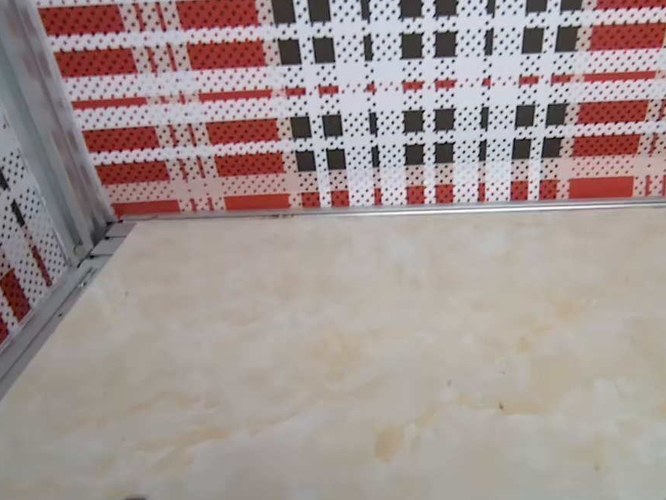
- What's the depth of pixel x=522, y=165 in this frame, in inches?
= 20.3
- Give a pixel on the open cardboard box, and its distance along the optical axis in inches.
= not found
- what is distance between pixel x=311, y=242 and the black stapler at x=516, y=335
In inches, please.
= no black stapler visible
